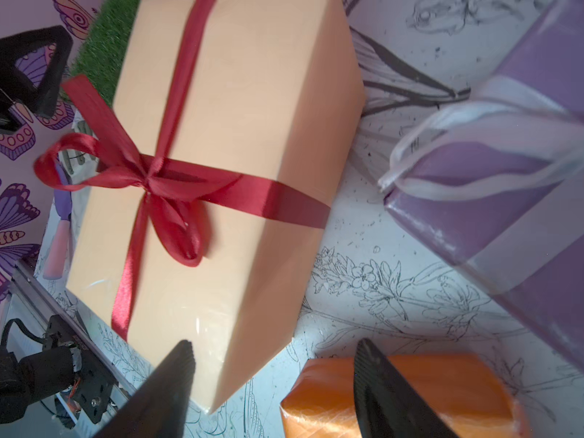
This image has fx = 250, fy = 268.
> Forward distance along the tool axis, fingertips to the lilac box seen at <553, 234>?
Options: 2.7 inches | 1.6 inches
1.6 inches
> Determine whether the lilac box seen at <553, 234> is positioned to the right of the gripper in the frame.
Options: Yes | No
Yes
